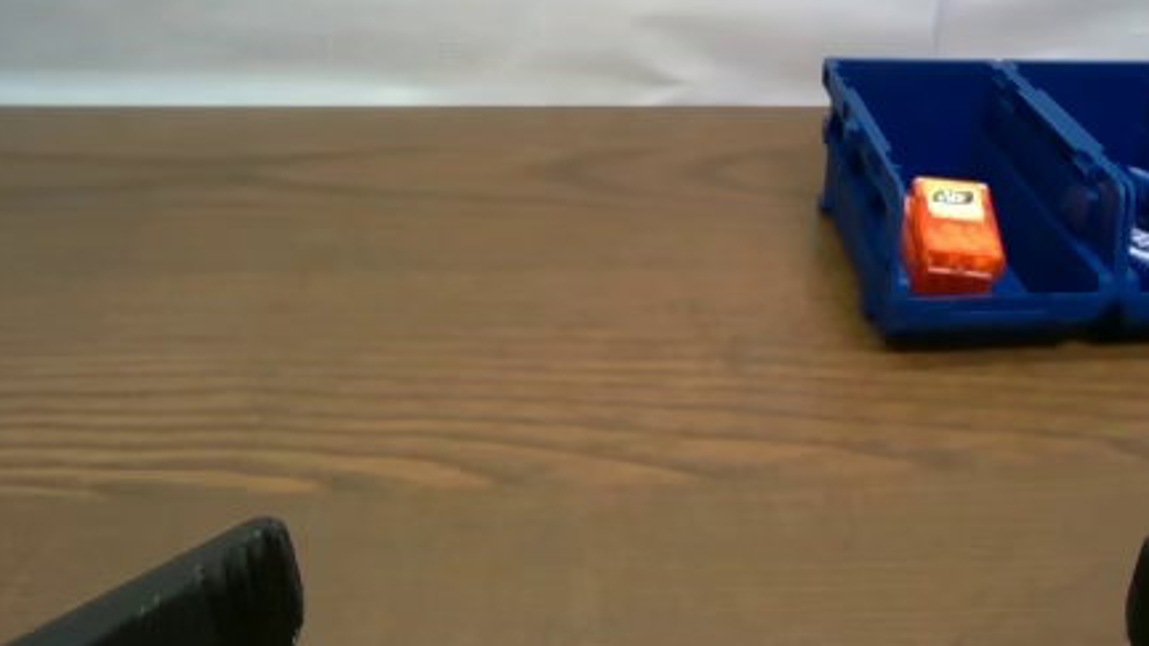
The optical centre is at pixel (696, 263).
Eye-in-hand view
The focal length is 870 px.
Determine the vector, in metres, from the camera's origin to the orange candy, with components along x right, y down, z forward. (0.115, -0.011, 0.384)
